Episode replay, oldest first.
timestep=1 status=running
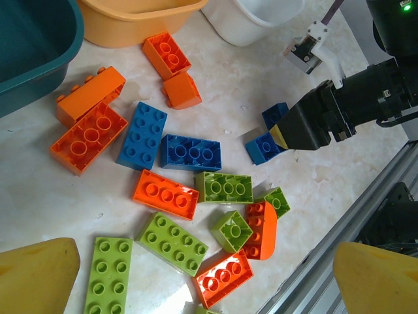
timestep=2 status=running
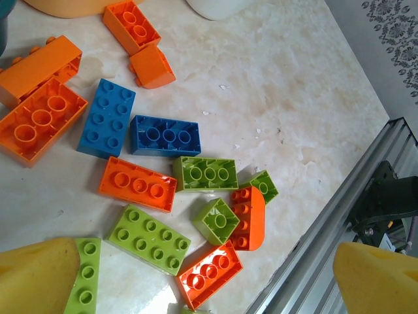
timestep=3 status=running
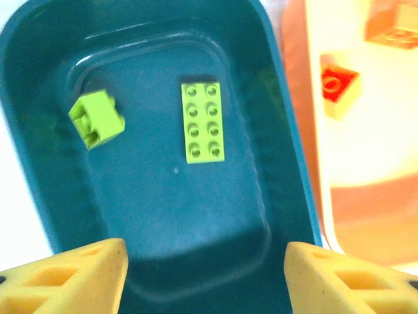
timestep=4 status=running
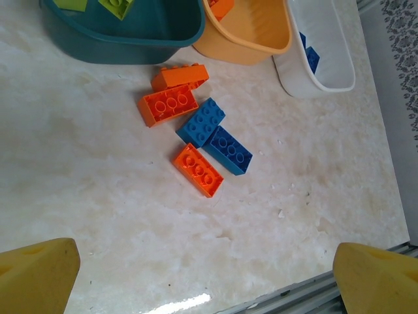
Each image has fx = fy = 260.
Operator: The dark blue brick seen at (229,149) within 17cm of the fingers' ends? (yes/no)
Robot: No
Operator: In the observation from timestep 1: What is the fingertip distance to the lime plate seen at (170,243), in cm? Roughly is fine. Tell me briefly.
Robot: Around 15cm to the lime plate seen at (170,243).
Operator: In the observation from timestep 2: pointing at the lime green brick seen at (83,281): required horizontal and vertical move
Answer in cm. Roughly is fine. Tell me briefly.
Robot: 9cm left and 8cm down in the gripper frame.
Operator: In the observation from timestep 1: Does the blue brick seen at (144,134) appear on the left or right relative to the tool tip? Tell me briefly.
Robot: The blue brick seen at (144,134)? left.
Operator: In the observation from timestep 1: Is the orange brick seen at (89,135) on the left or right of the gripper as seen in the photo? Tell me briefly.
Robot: Pretty sure it's left.
